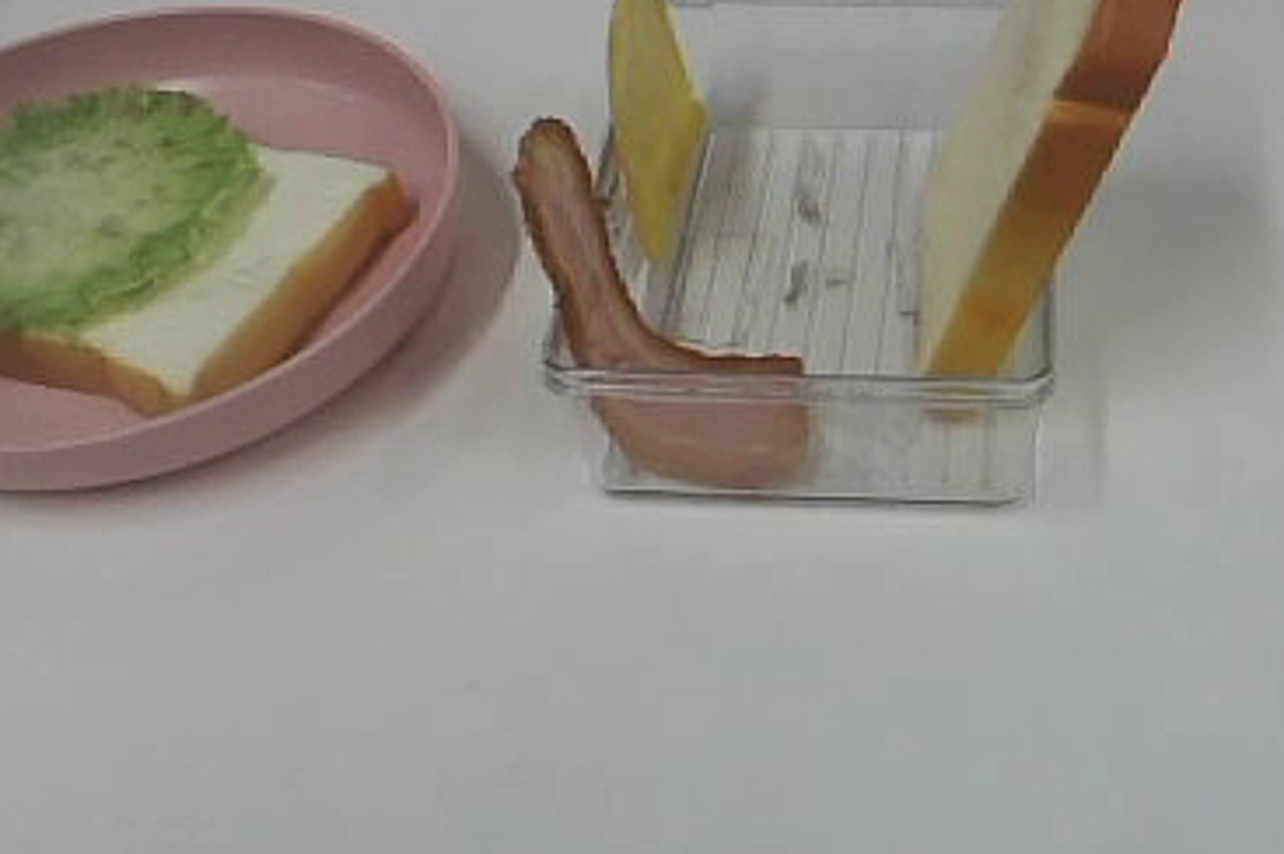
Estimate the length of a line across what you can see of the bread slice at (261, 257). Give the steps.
Real size ≈ 11.4 cm
Endpoints: (62, 384), (393, 175)
Size in pixels = √((393 - 62)² + (384 - 175)²) = 391 px
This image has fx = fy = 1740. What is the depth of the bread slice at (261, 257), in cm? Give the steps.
Distance = focal length · real size / size in pixels = 1740 · 11.4 / 391 = 50.7 cm
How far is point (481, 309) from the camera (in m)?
0.54
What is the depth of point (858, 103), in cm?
58.3
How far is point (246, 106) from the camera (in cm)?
58.8
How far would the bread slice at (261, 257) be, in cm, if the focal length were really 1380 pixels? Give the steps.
Distance = focal length · real size / size in pixels = 1380 · 11.4 / 391 = 40.2 cm
